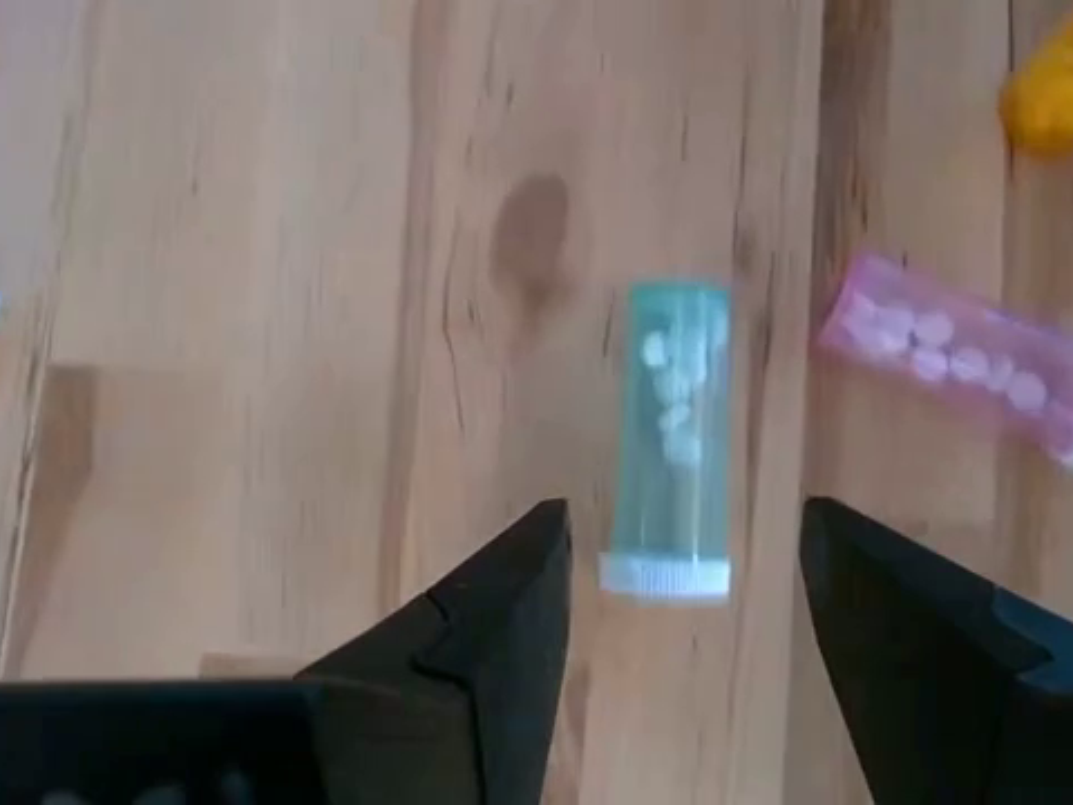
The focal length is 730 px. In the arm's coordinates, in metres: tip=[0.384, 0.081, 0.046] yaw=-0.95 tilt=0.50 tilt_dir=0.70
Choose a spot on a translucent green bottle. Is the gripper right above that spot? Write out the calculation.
Translucent green bottle: pixel (667, 557)
Where the gripper would land: (687, 518)
Gap right in the image ≈ -0.004 m
Gap up in the image ≈ -0.008 m
Image right, in the arm's axes = (cos(yaw), sin(yaw)) = (cos(-0.95), sin(-0.95)) = (0.582, -0.813)
Image up, in the arm's axes = (-sin(yaw), cos(yaw)) = (0.813, 0.582)
Move = gap right * image right + gap up * image up = -0.004 * (0.582, -0.813) + (-0.008) * (0.813, 0.582) = (-0.009, -0.001) m
Target = tip + move = (0.384, 0.081) + (-0.009, -0.001) = (0.375, 0.080) m
Length of the move = sqrt((-0.009)^2 + (-0.001)^2) = 0.009 m
Lined up (within 0.02 m)? 0.009 < 0.02, so yes
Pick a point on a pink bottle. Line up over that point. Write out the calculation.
Pink bottle: pixel (1058, 383)
Where the gripper would land: (687, 518)
Gap right in the image ≈ 0.081 m
Gap up in the image ≈ 0.029 m
Image right, in the arm's axes = (cos(yaw), sin(yaw)) = (cos(-0.95), sin(-0.95)) = (0.582, -0.813)
Image up, in the arm's axes = (-sin(yaw), cos(yaw)) = (0.813, 0.582)
Move = gap right * image right + gap up * image up = 0.081 * (0.582, -0.813) + 0.029 * (0.813, 0.582) = (0.071, -0.049) m
Target = tip + move = (0.384, 0.081) + (0.071, -0.049) = (0.455, 0.032) m
Length of the move = sqrt(0.071^2 + (-0.049)^2) = 0.086 m
Lined up to begin with (within 0.02 m)? 0.086 >= 0.02, so no
